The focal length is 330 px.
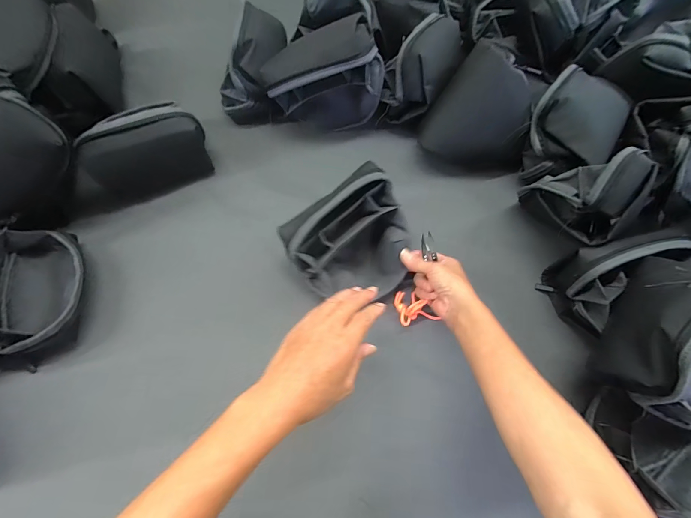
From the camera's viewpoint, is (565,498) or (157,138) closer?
(565,498)

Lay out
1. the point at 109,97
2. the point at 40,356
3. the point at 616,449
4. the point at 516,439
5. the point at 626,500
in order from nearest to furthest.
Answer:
1. the point at 626,500
2. the point at 516,439
3. the point at 616,449
4. the point at 40,356
5. the point at 109,97

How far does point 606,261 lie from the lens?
0.399m

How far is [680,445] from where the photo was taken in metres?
0.387

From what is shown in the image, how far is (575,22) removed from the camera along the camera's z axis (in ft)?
1.512

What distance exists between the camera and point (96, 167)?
17.64 inches

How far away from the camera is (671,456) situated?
37.6cm

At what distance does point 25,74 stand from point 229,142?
284 millimetres

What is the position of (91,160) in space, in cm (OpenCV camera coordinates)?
(-34.0, -13.2, 43.8)

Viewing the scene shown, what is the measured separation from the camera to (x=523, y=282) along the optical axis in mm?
496

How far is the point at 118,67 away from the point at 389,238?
2.036 feet

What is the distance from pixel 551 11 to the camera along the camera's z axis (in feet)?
1.526

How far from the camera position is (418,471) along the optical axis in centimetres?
42.3

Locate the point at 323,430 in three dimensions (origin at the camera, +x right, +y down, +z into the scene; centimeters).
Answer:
(-2.8, 22.4, 42.8)

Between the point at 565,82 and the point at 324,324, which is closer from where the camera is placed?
the point at 324,324

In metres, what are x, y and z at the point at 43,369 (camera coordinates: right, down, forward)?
(-0.407, 0.149, 0.442)

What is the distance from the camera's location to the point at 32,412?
42.9 centimetres

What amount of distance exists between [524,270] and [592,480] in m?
0.309

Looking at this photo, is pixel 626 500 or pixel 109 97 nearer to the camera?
pixel 626 500

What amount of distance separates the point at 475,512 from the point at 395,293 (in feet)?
0.909

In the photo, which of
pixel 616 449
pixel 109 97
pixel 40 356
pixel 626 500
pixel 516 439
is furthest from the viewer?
pixel 109 97

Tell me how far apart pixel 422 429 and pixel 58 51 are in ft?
2.444

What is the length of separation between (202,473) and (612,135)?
65.7 centimetres
